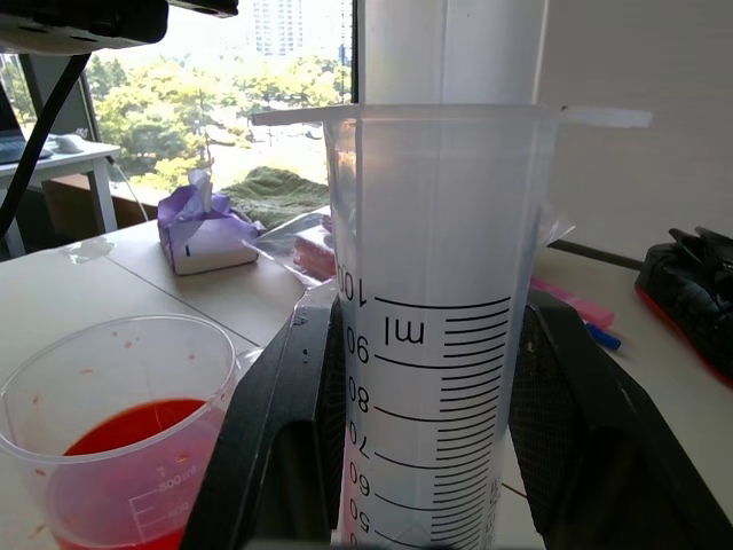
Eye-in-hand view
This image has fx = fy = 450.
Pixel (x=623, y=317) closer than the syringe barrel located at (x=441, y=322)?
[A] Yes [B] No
B
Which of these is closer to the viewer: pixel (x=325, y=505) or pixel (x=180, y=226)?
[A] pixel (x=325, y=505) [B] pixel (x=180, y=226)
A
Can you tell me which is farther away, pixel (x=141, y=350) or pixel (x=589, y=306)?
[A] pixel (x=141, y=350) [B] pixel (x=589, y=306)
B
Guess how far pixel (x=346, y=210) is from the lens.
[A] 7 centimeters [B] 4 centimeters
A
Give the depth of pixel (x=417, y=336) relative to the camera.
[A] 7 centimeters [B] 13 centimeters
A
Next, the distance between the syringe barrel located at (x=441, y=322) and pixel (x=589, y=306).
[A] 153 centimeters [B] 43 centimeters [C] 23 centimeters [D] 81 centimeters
B
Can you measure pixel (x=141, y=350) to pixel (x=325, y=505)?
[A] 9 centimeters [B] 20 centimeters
B
